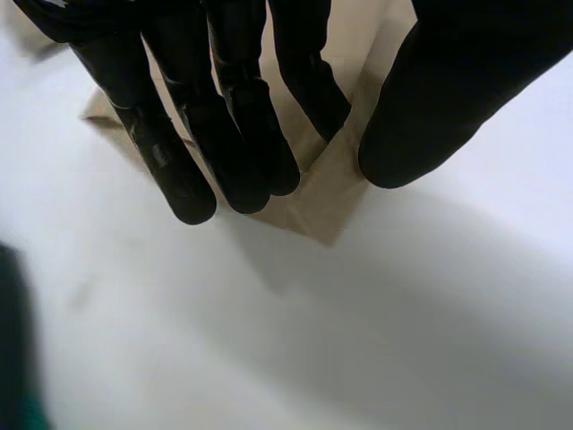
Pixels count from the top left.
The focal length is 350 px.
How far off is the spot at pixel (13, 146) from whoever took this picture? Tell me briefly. Relative to the camera, the spot at pixel (13, 146) sits at a depth of 33.3 cm.
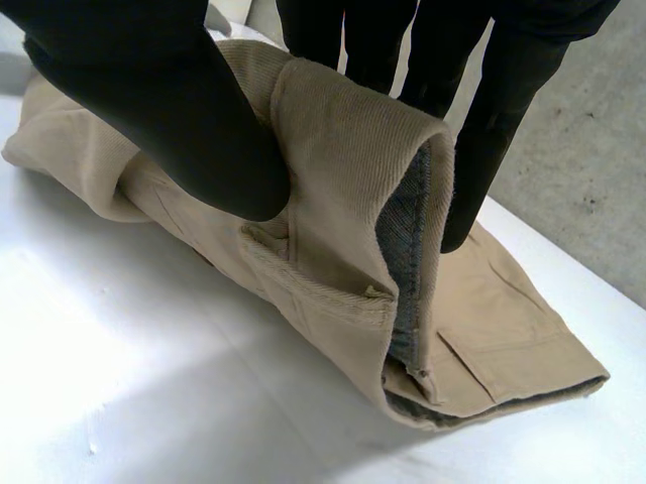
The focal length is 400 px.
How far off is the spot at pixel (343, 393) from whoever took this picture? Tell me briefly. Relative to the camera, the spot at pixel (343, 393) sits at a depth of 21.6 cm.
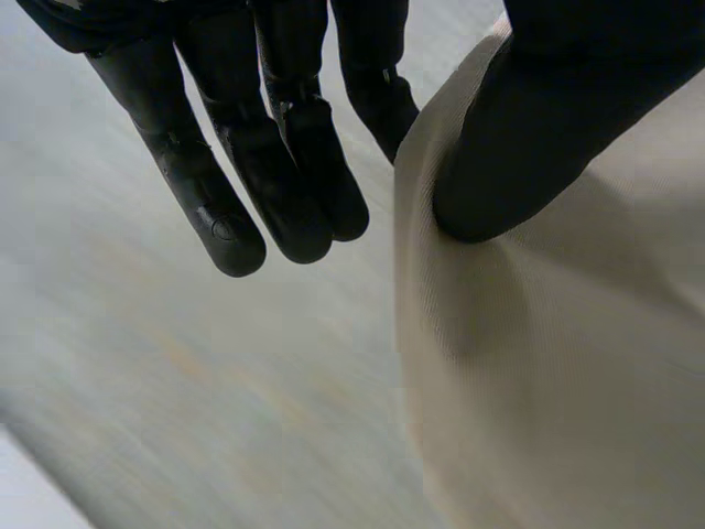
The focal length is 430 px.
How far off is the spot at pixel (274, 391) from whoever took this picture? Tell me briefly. Relative to the camera, the spot at pixel (274, 391) sits at a depth of 57.1 cm.
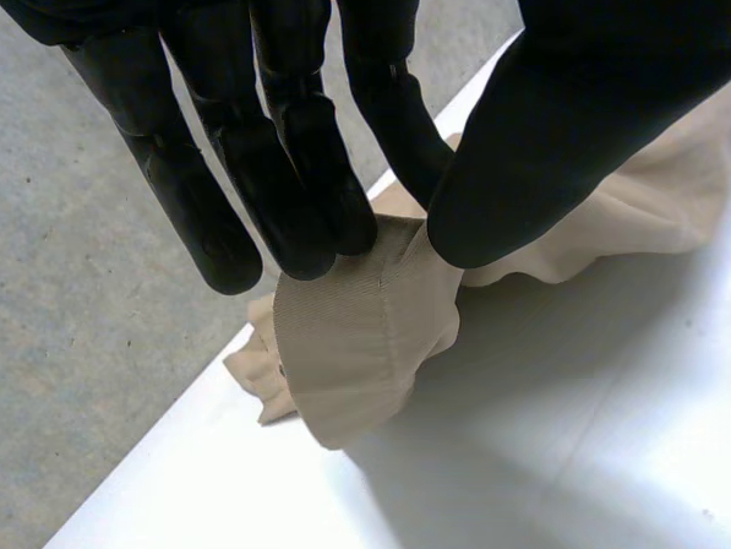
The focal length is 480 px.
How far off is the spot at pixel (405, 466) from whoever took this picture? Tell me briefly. Relative to the camera, the spot at pixel (405, 466) sits at a depth of 31.5 cm.
